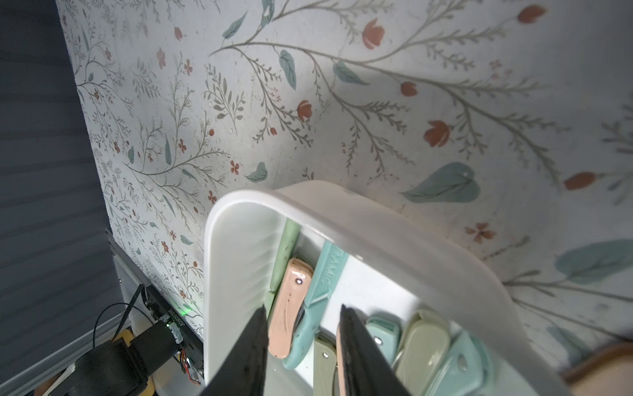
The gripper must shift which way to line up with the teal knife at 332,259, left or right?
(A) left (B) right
B

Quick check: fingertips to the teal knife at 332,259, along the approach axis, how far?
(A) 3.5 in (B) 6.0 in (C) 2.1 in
C

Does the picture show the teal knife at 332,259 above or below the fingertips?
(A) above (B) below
A

